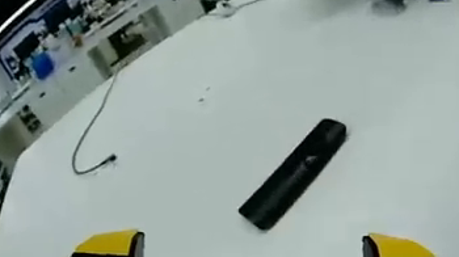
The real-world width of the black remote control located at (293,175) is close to 38 mm.
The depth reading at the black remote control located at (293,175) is 282 mm.
